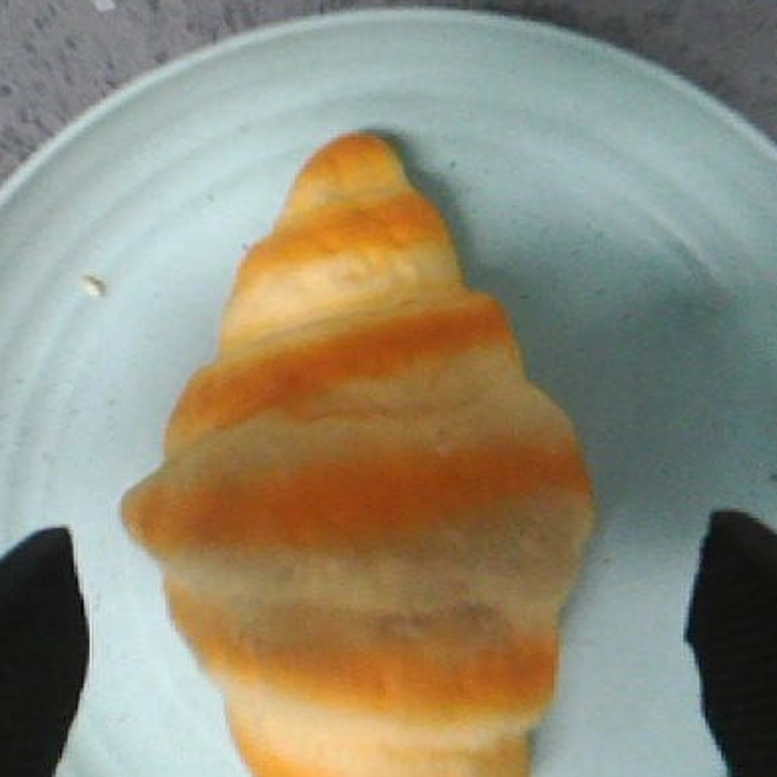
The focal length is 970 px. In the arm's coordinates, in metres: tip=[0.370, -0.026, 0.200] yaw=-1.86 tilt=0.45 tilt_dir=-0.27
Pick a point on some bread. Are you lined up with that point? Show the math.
Bread: at (363, 509)
Spot straight below the gripper: (405, 546)
Gap right in the image ≈ -0.007 m
Gap up in the image ≈ 0.006 m
Image right, in the arm's axes = (cos(yaw), sin(yaw)) = (cos(-1.86), sin(-1.86)) = (-0.285, -0.958)
Image up, in the arm's axes = (-sin(yaw), cos(yaw)) = (0.958, -0.285)
Move = gap right * image right + gap up * image up = -0.007 * (-0.285, -0.958) + 0.006 * (0.958, -0.285) = (0.008, 0.005) m
Goal = tip + move = (0.370, -0.026) + (0.008, 0.005) = (0.378, -0.021) m
Distance to move = sqrt(0.008^2 + 0.005^2) = 0.009 m
Lined up (within 0.02 m)? 0.009 < 0.02, so yes
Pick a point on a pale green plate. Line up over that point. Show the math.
Pale green plate: at (712, 248)
Spot straight below the gripper: (405, 546)
Gap right in the image ≈ 0.066 m
Gap up in the image ≈ 0.054 m
Image right, in the arm's axes = (cos(yaw), sin(yaw)) = (cos(-1.86), sin(-1.86)) = (-0.285, -0.958)
Image up, in the arm's axes = (-sin(yaw), cos(yaw)) = (0.958, -0.285)
Move = gap right * image right + gap up * image up = 0.066 * (-0.285, -0.958) + 0.054 * (0.958, -0.285) = (0.033, -0.079) m
Goal = tip + move = (0.370, -0.026) + (0.033, -0.079) = (0.403, -0.105) m
Distance to move = sqrt(0.033^2 + (-0.079)^2) = 0.086 m
Lined up before the move (within 0.02 m)? 0.086 >= 0.02, so no
